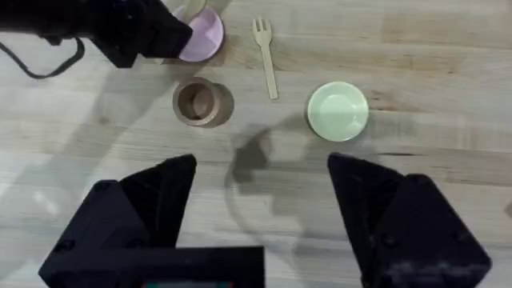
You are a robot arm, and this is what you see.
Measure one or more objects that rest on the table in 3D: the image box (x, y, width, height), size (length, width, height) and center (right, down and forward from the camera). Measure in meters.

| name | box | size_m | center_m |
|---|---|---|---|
| brown cup | [173, 78, 61, 50] | [0.065, 0.056, 0.059] | [-0.064, -0.049, 0.375] |

